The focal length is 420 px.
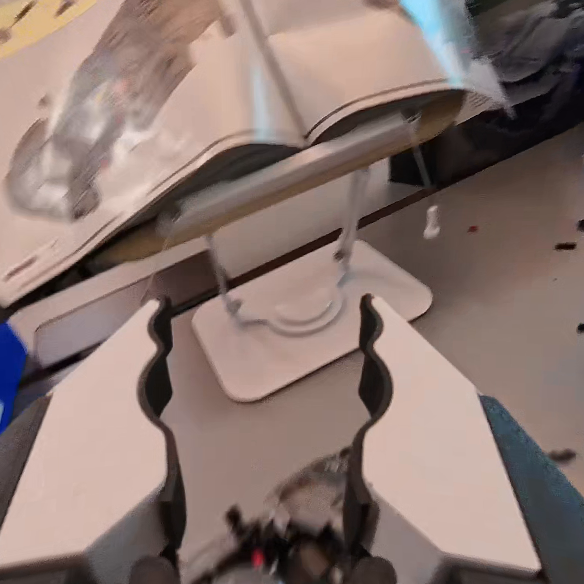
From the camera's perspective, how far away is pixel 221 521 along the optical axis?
0.291m

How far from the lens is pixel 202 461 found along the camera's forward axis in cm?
33.5

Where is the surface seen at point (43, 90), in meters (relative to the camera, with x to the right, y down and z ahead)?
(-0.173, -0.135, 0.299)

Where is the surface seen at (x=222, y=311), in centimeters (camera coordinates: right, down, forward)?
(-8.3, 2.7, 47.9)

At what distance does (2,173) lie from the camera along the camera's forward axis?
28.7 cm

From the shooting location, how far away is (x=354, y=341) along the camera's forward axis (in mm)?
404

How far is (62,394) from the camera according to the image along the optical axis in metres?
0.085

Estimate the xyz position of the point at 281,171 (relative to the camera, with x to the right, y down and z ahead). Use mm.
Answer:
(-10, -81, 309)

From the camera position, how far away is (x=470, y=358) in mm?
368

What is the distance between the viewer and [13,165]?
288mm

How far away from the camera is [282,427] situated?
1.141ft

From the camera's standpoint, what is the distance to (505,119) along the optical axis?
0.594 m
